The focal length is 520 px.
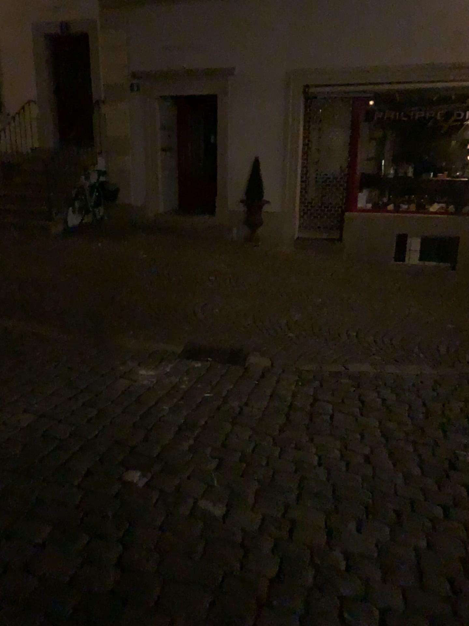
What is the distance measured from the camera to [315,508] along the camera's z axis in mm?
2305

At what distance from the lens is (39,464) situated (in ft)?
7.95

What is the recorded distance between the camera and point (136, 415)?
3.05 meters

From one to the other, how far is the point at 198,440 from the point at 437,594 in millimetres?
1382

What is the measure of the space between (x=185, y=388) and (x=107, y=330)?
1.33 meters

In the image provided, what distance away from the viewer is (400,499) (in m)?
2.44

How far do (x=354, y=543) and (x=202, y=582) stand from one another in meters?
0.65

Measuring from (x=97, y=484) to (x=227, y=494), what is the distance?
0.58 metres

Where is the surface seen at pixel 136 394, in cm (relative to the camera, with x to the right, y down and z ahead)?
(-62, 56, 336)

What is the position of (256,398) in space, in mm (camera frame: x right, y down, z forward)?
(154, 621, 3500)

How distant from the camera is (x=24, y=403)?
9.96 feet

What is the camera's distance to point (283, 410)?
11.0 ft

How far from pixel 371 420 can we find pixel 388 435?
200 millimetres

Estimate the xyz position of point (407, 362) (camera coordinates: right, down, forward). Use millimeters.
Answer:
(1506, 481, 4496)

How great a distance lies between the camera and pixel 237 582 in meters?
1.84

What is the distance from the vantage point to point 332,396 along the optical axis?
3.64 meters

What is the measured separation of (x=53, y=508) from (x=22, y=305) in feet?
10.7

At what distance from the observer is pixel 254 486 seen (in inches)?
95.9
